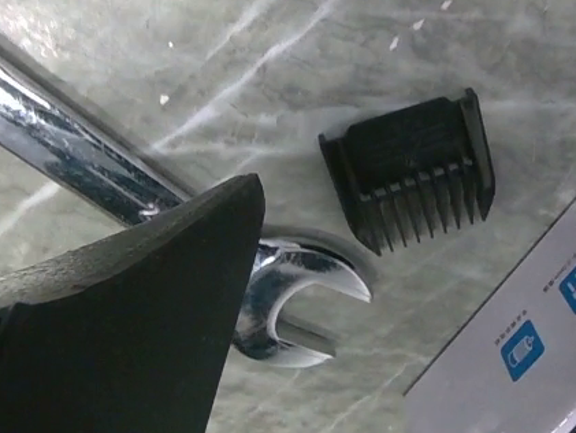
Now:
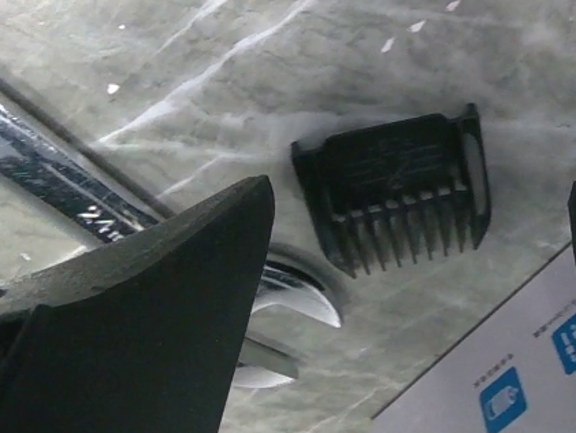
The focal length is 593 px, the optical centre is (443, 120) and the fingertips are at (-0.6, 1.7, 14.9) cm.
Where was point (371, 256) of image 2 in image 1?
[394, 234]
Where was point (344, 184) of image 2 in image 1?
[366, 166]
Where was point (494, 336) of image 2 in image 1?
[508, 299]
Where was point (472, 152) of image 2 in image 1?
[474, 129]
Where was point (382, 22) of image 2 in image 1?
[388, 23]
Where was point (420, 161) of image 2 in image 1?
[431, 139]
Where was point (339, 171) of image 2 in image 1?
[362, 155]
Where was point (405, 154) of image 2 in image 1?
[417, 134]
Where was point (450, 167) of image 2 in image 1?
[457, 144]
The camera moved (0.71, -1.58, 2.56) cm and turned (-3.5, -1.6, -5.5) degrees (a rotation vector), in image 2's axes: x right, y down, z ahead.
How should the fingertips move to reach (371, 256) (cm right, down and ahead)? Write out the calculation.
In image 1: (394, 234)
Lens distortion: small
Without the rotation = (394, 234) rotated by (3.5, 1.6, 5.5) degrees = (402, 192)
Parallax in y = 192 - 256 = -64 px
Pixels from centre = 192 - 120 = 72 px
Depth = (focal length * move down - pixels from centre * move ahead) / parallax = (593 * (-1.58) - 72 * 2.56) / (-64) = (-936.94 - 184.32) / (-64) = -1121.26 / (-64) = 17.5 cm
Right of the camera = (x - centre x) * depth / focal length = (371 - 443) * 17.5 / 593 = -2.1 cm
Down from the camera = (y - centre y) * depth / focal length = (256 - 120) * 17.5 / 593 = 4.0 cm
From the fingertips = (right, down, depth) - fingertips = (-2.1, 4.0, 17.5) - (-0.6, 1.7, 14.9) = (-1.5, 2.3, 2.6) cm
Between the fingers? no
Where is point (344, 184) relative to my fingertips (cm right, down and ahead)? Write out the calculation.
In image 1: (366, 166)
Lens distortion: small
Without the rotation = (366, 166) rotated by (3.5, 1.6, 5.5) degrees = (381, 123)
Parallax in y = 123 - 184 = -61 px
Pixels from centre = 123 - 120 = 3 px
Depth = (focal length * move down - pixels from centre * move ahead) / parallax = (593 * (-1.58) - 3 * 2.56) / (-61) = (-936.94 - 7.68) / (-61) = -944.62 / (-61) = 15.5 cm
Right of the camera = (x - centre x) * depth / focal length = (344 - 443) * 15.5 / 593 = -2.6 cm
Down from the camera = (y - centre y) * depth / focal length = (184 - 120) * 15.5 / 593 = 1.7 cm
From the fingertips = (right, down, depth) - fingertips = (-2.6, 1.7, 15.5) - (-0.6, 1.7, 14.9) = (-2.0, 0.0, 0.6) cm
Between the fingers? yes
